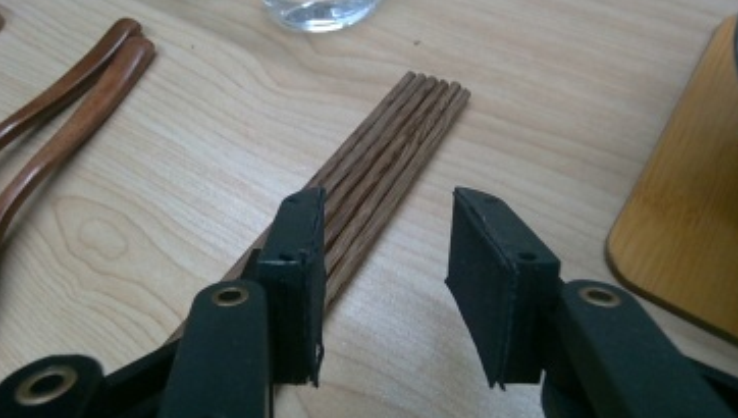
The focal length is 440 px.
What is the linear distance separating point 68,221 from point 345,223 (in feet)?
0.362

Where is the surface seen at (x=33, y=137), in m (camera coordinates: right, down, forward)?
(-0.151, -0.032, 0.190)

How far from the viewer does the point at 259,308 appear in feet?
0.217

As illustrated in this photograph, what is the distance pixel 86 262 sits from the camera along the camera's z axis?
0.517 ft

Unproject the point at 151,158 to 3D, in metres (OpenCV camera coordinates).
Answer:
(-0.090, -0.021, 0.179)

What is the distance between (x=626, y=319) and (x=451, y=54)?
15.2 cm

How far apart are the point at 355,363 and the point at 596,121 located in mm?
125

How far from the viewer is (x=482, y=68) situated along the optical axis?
187mm

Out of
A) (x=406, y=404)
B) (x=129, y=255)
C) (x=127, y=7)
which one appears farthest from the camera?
(x=127, y=7)

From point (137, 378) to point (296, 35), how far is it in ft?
0.597

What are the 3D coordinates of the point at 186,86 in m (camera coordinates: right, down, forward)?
(-0.084, -0.056, 0.199)

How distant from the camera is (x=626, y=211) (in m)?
0.146

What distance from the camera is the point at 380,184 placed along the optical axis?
0.518 ft

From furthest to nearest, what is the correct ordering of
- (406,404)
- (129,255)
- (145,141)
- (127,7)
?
(127,7), (145,141), (129,255), (406,404)

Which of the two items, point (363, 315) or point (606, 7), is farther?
point (606, 7)

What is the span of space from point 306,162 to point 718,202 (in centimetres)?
13.9

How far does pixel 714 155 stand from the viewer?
153 mm

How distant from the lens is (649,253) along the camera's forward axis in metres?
0.138

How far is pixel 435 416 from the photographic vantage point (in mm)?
124

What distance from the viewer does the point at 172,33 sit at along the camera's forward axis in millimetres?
219

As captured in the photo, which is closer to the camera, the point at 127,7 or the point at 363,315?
the point at 363,315

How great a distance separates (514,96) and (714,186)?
0.238 feet

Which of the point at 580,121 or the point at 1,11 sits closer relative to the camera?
the point at 580,121
